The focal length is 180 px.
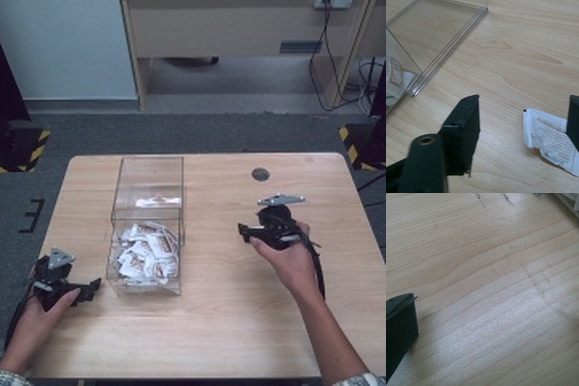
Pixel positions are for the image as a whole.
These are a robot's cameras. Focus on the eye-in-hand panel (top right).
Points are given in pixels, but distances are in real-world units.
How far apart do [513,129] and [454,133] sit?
0.118 m

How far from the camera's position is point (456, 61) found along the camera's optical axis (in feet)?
0.811

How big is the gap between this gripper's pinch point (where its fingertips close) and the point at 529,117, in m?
0.061

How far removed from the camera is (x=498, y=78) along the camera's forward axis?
0.712 feet

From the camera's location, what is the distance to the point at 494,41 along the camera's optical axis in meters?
0.253

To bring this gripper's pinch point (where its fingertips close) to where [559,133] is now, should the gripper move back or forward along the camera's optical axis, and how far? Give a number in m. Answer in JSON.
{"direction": "forward", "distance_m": 0.051}

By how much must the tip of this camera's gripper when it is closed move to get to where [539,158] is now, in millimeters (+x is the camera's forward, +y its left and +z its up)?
(49, -29, -52)

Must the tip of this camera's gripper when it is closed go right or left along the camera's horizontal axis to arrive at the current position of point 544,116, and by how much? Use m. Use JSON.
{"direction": "right", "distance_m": 0.037}

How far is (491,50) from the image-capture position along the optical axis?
245 mm

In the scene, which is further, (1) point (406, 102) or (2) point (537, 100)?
(1) point (406, 102)

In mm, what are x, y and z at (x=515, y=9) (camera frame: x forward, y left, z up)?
(281, -55, 144)

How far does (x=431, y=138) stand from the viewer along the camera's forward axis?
0.072m

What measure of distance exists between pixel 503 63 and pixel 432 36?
0.426ft

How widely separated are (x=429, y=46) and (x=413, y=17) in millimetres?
89

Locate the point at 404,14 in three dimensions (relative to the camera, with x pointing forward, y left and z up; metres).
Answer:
(0.334, 0.136, 0.147)

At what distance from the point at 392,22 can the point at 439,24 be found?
0.089 meters

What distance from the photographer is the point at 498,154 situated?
0.170 metres

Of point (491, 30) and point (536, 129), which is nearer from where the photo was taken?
point (536, 129)

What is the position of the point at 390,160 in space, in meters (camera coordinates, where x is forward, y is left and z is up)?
(0.194, 0.093, -0.065)

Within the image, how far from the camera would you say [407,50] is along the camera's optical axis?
0.919ft

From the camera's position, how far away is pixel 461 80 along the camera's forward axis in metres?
0.228

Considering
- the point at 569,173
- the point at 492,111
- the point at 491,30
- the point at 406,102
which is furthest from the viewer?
the point at 491,30

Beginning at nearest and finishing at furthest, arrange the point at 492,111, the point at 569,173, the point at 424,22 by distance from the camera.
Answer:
1. the point at 569,173
2. the point at 492,111
3. the point at 424,22

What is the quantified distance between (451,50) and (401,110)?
103 millimetres

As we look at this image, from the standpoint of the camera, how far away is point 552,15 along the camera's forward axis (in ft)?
0.844

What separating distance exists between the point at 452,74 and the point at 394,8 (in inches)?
8.33

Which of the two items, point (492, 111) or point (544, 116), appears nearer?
point (544, 116)
